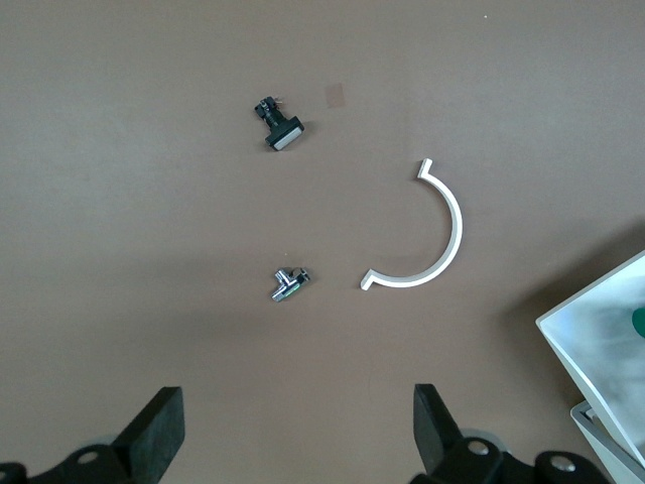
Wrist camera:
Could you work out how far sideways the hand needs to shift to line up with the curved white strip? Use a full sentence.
To line the gripper up with the curved white strip, it needs to move 16 centimeters to the right.
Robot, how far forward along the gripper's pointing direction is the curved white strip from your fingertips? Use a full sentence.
Counting only the direction the gripper points, the curved white strip is ahead of the jaw tips by 38 centimeters.
